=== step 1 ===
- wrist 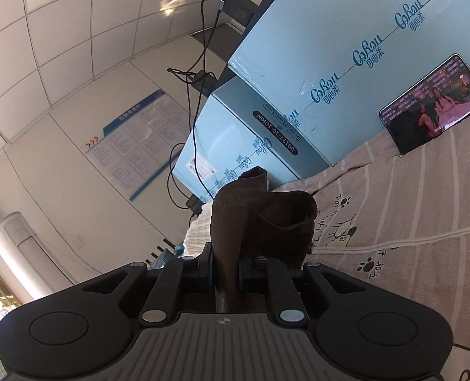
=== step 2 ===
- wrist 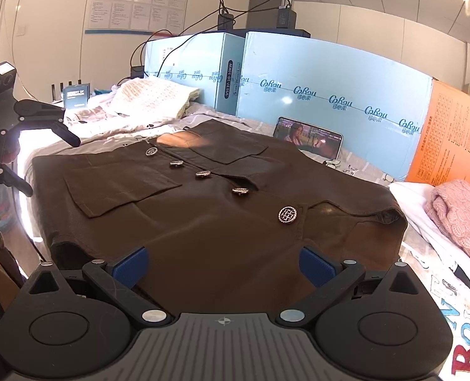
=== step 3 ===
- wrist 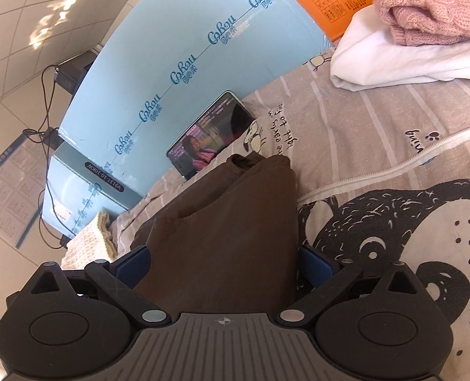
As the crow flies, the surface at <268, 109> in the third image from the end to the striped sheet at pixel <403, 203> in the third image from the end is 12.9 inches.
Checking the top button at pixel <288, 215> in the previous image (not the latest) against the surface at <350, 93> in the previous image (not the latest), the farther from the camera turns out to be the surface at <350, 93> in the previous image (not the latest).
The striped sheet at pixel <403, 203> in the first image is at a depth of 7.8 inches.
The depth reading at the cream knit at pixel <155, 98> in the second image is 25.0 inches.
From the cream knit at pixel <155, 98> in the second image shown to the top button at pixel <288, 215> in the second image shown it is 22.6 inches.
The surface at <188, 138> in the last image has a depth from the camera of 15.1 inches.
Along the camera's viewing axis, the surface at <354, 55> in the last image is 7.2 inches out.
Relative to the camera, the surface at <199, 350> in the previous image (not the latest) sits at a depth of 1.7 inches.
